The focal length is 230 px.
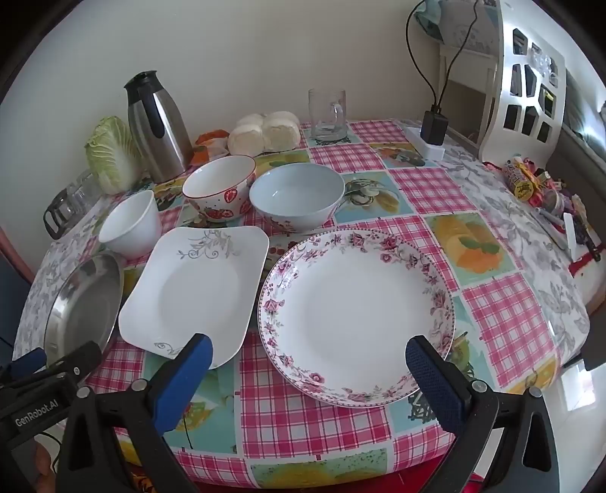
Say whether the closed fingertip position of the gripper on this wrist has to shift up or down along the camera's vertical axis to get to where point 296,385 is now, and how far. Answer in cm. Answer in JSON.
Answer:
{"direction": "down", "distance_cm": 5.2}

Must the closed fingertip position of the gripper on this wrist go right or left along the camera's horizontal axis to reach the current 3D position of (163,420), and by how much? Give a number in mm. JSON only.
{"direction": "left", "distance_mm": 49}

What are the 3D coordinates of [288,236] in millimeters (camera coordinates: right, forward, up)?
(-24, 293, 39)

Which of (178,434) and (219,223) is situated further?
(219,223)

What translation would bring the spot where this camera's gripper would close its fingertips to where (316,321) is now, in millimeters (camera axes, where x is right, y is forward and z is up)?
(7, 89, -15)

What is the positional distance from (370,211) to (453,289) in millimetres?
153

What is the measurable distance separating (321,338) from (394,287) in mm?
93

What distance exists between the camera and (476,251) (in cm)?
25.3

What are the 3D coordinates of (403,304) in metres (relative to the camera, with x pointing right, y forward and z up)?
(0.097, 0.218, -0.037)

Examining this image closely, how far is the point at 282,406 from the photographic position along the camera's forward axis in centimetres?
17.4

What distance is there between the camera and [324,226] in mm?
300

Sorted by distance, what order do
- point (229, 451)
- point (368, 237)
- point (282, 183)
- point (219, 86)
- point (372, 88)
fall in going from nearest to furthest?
1. point (229, 451)
2. point (368, 237)
3. point (282, 183)
4. point (219, 86)
5. point (372, 88)

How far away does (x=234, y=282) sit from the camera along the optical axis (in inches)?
9.94

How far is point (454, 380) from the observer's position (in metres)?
0.064

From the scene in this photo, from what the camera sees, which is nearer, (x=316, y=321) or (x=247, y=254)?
(x=316, y=321)

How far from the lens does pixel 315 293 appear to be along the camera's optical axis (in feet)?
0.772

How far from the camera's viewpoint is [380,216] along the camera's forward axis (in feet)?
0.995

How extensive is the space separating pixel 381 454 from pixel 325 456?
0.151 feet

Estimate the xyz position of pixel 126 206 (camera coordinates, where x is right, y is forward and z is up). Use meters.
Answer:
(-0.318, 0.310, 0.107)

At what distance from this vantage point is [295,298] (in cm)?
23.1

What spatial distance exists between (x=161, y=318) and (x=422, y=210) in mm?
376

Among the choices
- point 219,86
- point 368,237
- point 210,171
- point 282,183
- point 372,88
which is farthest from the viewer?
point 372,88

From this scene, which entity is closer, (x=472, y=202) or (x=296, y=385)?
(x=296, y=385)

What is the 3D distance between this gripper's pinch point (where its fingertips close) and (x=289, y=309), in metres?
0.096

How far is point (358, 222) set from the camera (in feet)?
0.980

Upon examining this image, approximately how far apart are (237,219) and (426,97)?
0.697 metres

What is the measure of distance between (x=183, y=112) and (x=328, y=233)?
0.593 meters
